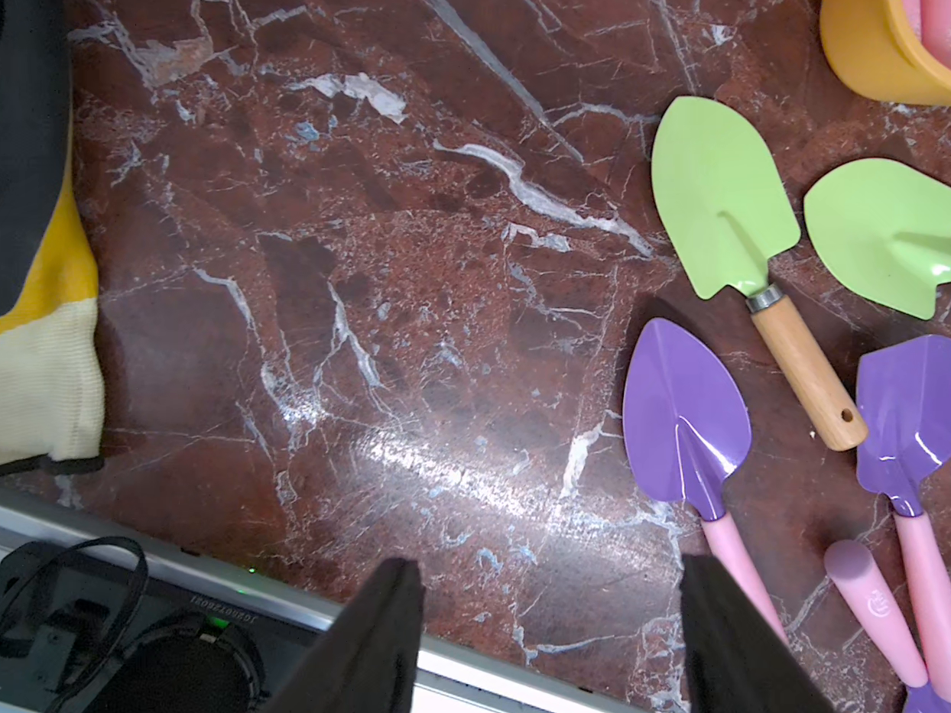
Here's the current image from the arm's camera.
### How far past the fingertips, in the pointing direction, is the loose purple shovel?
16.0 cm.

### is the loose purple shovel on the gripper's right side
Yes.

